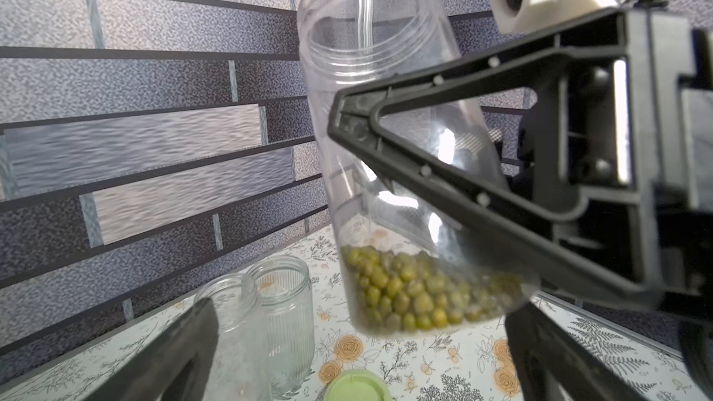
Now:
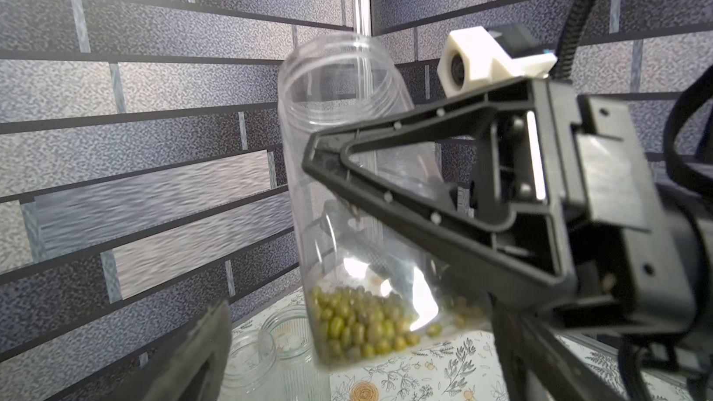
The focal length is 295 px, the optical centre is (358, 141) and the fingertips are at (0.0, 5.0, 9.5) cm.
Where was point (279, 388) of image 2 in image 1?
[261, 334]
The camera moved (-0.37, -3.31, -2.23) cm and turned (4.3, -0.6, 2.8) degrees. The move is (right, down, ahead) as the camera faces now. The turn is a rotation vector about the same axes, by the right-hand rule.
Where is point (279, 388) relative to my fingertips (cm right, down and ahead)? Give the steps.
Same point in image 1: (261, 334)
Lens distortion: small, but non-square pixels can throw off triangulation
Estimated depth ≈ 27.1 cm
Right of the camera ≈ -7.3 cm
Down from the camera ≈ 21.3 cm
Offset = (right, down, depth) - fingertips = (-7.3, 21.3, 27.1) - (0.0, 5.0, 9.5) = (-7.3, 16.3, 17.6) cm
Would the fingertips close on that exact spot? no
